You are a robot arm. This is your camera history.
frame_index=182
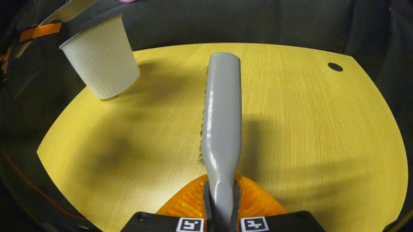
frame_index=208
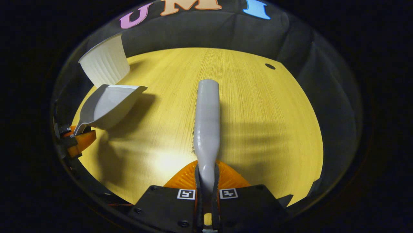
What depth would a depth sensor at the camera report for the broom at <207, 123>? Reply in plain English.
Around 124 millimetres.
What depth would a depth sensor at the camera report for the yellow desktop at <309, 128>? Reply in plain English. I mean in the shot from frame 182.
Estimated at 221 millimetres.
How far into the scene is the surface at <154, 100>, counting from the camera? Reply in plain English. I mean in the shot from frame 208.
Estimated at 219 millimetres.
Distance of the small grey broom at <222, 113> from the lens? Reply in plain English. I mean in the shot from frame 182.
About 129 millimetres.
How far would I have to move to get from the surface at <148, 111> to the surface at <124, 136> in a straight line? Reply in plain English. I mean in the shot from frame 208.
Roughly 85 millimetres.
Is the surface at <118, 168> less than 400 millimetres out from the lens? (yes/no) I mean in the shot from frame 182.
Yes
